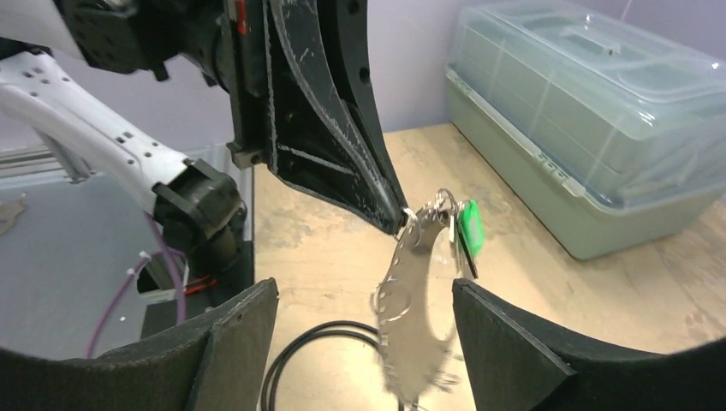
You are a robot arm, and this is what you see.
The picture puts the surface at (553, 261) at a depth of 19.4in.
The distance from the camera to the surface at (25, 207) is 23.5in.
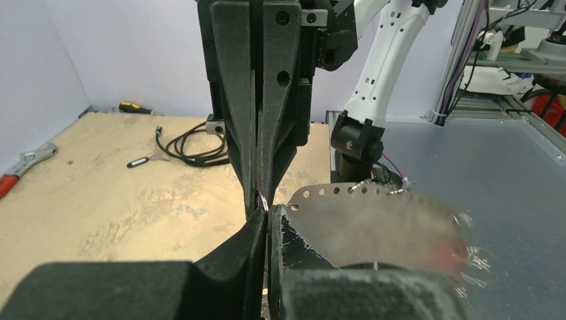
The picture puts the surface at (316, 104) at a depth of 32.1in.
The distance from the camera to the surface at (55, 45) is 29.9in.
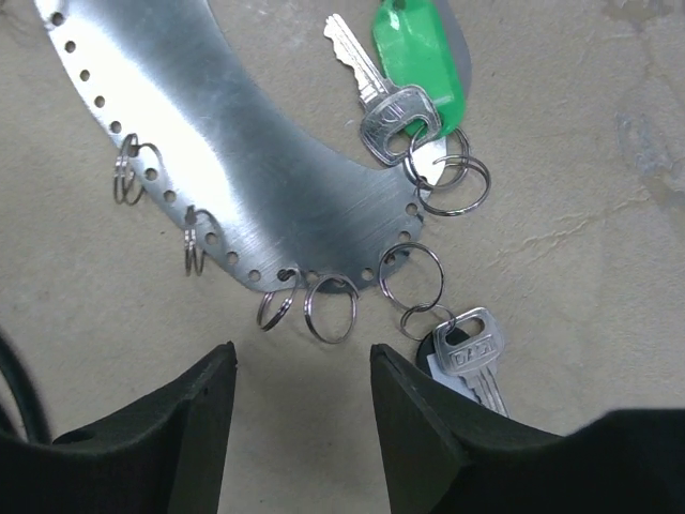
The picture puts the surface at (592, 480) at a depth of 1.6in.
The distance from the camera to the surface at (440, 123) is 6.1in.
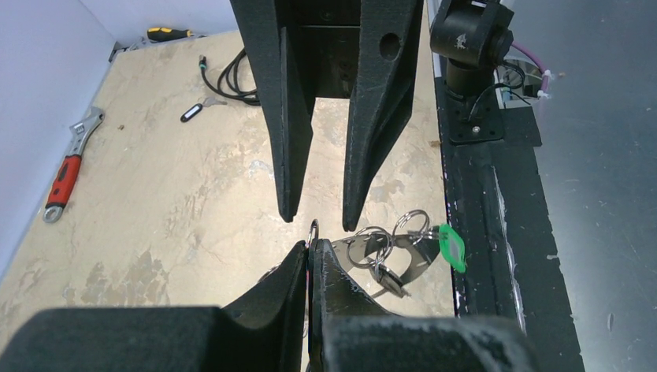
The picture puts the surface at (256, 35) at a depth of 5.3in.
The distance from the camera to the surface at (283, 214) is 6.1in.
